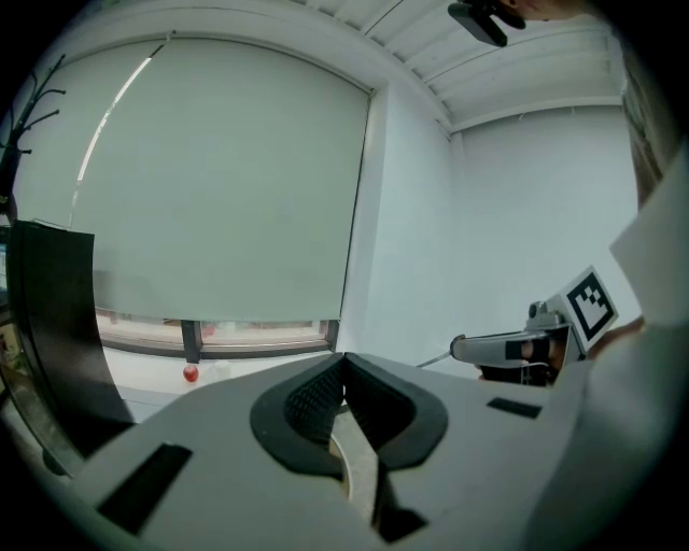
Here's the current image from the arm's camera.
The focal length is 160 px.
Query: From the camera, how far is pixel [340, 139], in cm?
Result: 90.2 cm.
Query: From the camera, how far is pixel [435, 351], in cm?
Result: 149.3 cm.
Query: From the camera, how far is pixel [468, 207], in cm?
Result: 130.1 cm.
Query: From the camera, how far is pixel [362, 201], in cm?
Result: 100.6 cm.
